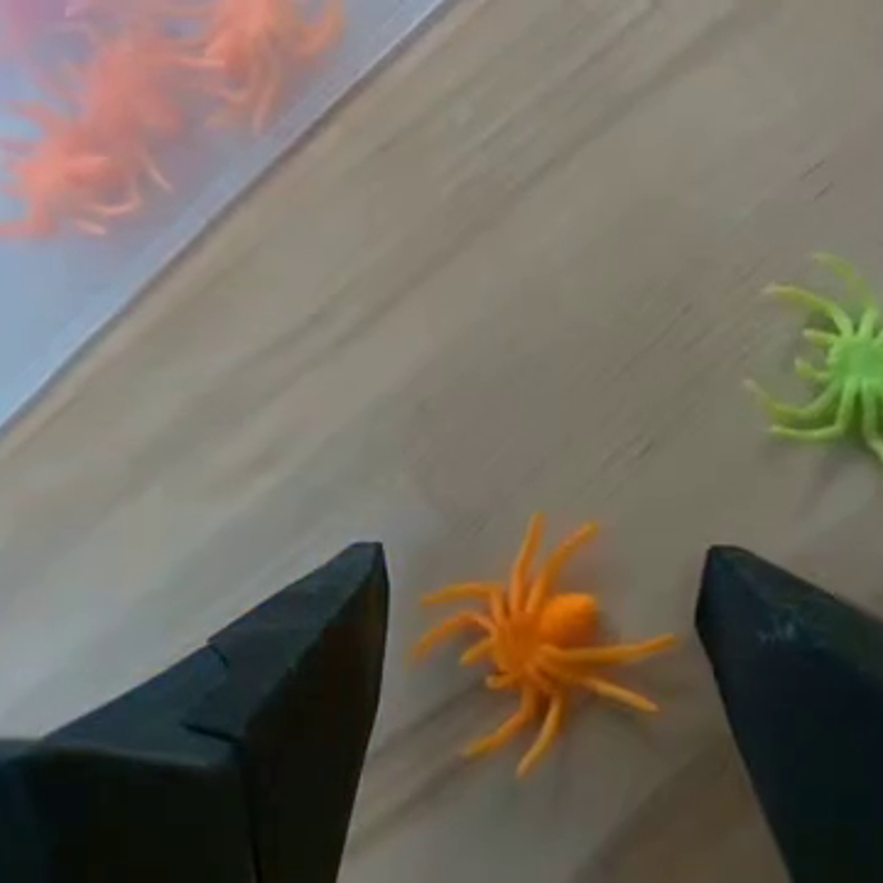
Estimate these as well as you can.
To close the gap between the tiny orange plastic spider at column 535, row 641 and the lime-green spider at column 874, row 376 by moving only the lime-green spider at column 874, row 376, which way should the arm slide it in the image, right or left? Left
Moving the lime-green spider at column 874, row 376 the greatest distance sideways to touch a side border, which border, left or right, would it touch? Left
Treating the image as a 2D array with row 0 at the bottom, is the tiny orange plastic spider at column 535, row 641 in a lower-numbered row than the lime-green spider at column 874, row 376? Yes
